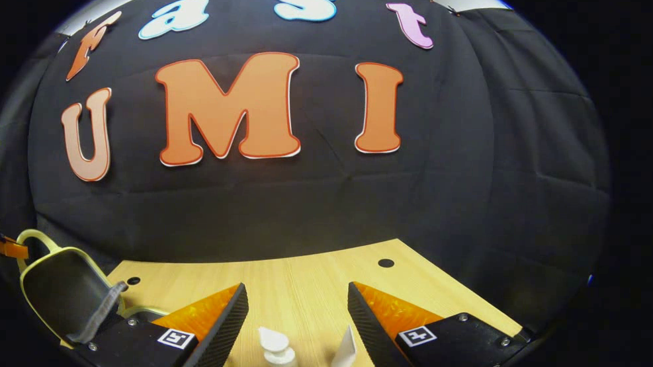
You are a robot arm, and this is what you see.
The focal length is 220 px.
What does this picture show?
A gripper with black and orange fingers is held over a light wooden table, in front of a black cloth backdrop decorated with colorful letters.
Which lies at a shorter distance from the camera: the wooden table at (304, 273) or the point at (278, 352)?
point at (278, 352)
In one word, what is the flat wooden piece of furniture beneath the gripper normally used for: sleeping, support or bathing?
Support
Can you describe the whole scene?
A gripper with two black and orange fingers reaches over a light wooden table, with a white object between the fingers and a yellowish-green rimmed item off to the left. Behind the table hangs a black cloth with large orange letters reading UMI and more colorful letters above them.
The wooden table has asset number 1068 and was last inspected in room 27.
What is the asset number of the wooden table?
The wooden table's asset number is 1068.
